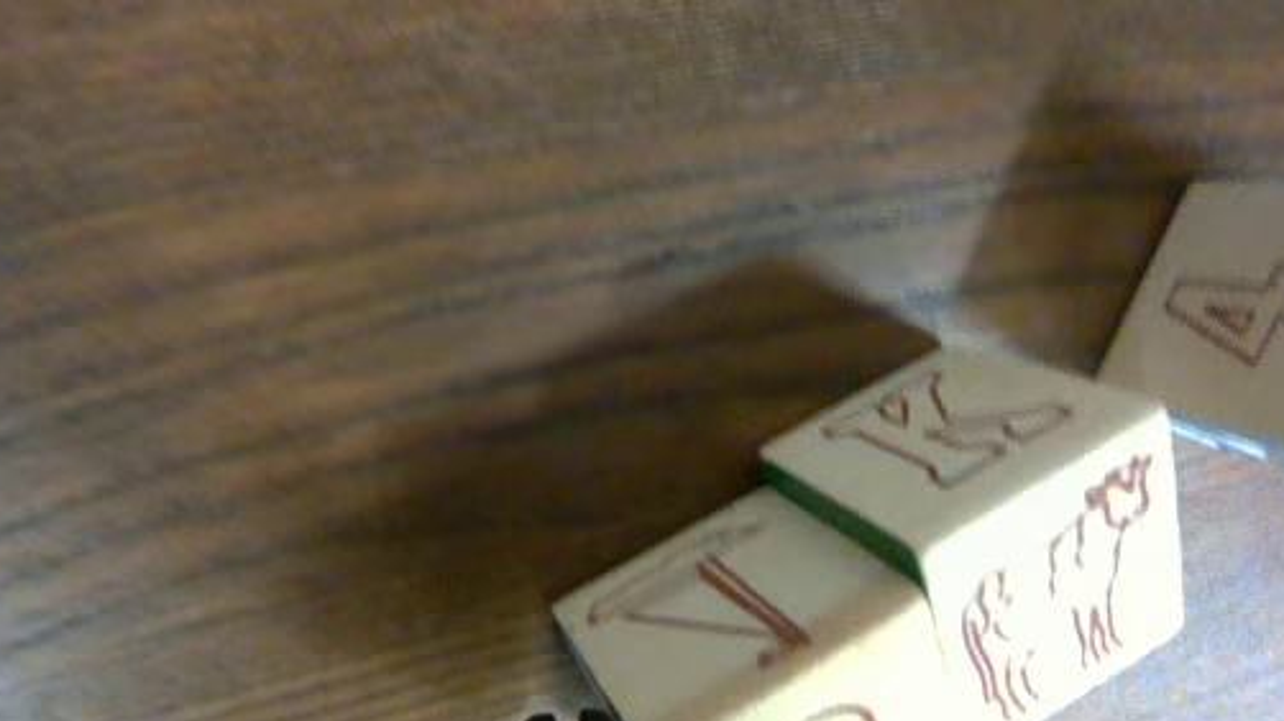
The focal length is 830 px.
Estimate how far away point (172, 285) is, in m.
0.08
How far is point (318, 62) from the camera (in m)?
0.07
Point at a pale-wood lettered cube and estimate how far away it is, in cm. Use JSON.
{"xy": [991, 469], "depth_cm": 8.4}
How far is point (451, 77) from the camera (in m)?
0.08
